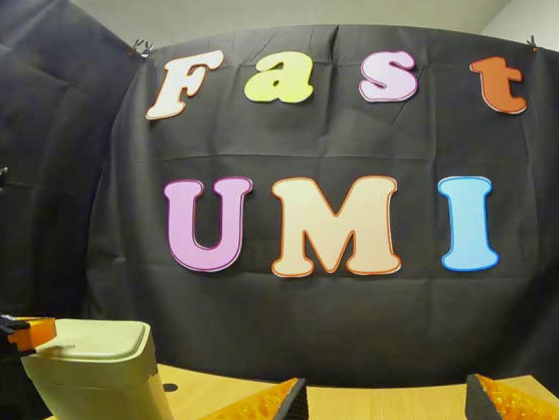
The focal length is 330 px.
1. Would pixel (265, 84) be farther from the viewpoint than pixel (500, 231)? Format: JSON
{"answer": true}
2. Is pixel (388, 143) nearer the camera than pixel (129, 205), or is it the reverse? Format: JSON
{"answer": "pixel (388, 143)"}
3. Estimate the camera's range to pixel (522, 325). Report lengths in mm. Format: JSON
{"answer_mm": 669}
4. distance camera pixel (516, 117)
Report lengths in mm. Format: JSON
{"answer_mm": 838}
